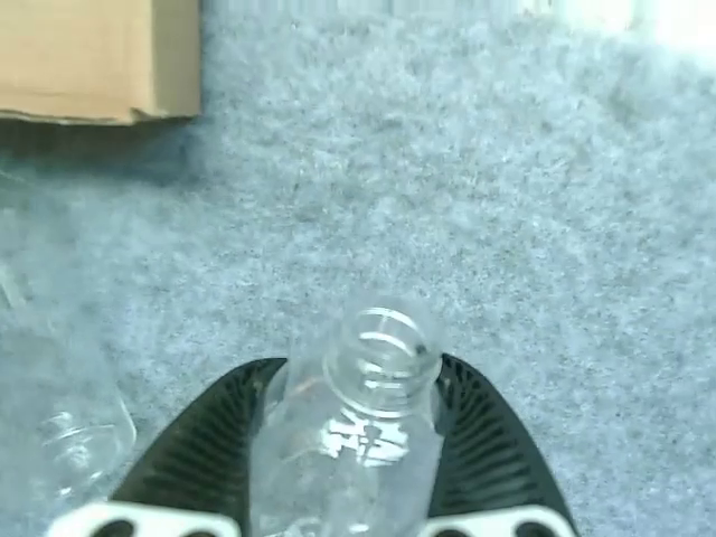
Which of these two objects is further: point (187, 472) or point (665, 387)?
point (665, 387)

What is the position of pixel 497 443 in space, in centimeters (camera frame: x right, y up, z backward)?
(2.3, -3.2, -9.2)

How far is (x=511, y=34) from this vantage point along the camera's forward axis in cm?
14.1

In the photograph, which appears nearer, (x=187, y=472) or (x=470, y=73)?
(x=187, y=472)

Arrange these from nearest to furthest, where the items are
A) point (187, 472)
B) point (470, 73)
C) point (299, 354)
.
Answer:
point (187, 472) < point (470, 73) < point (299, 354)

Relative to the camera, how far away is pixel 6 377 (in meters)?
0.171

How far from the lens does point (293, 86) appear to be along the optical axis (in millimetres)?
144

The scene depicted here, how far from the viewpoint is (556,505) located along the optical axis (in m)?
0.078

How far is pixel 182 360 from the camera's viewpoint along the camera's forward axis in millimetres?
170

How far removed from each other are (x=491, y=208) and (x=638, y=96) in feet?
0.170

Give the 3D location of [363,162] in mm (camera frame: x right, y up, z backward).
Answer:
(-2, 32, -151)

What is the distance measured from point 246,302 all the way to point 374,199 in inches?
2.10

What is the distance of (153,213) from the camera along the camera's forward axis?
155mm

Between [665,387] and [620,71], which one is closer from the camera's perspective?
[620,71]

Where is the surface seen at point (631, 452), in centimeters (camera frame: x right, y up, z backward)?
(9.6, -6.7, -18.6)

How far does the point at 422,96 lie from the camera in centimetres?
14.6

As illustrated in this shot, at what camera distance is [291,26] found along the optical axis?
0.140 meters

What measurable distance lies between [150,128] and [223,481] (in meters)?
0.106

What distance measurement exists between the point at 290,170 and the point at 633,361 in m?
0.132

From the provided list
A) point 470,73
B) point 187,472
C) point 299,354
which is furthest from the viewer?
point 299,354

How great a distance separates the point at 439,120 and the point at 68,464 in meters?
0.175

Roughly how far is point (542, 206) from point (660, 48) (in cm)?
5.4

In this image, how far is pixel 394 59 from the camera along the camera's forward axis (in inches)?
5.62
